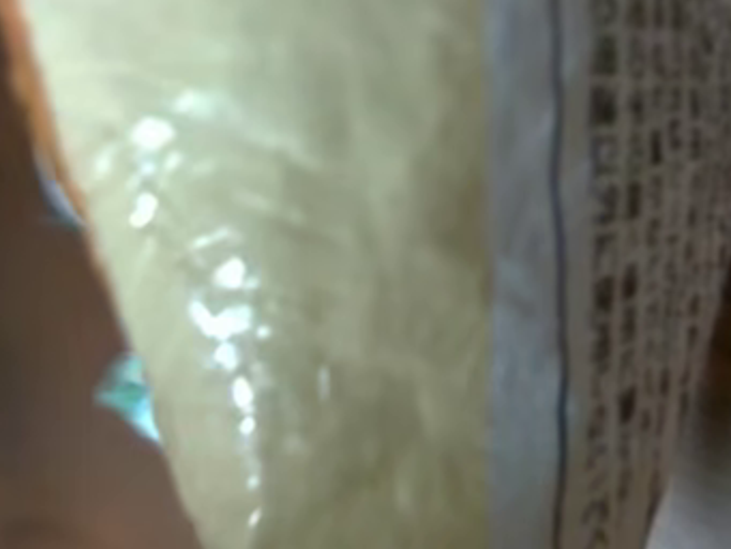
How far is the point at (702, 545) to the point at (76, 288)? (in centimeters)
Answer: 29.0
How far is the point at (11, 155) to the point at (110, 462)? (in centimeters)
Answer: 15.5
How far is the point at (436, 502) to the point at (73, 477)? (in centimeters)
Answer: 35.9
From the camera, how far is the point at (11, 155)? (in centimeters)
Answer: 35.8
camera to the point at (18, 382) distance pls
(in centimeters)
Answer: 38.5
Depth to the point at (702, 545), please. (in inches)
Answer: 8.0
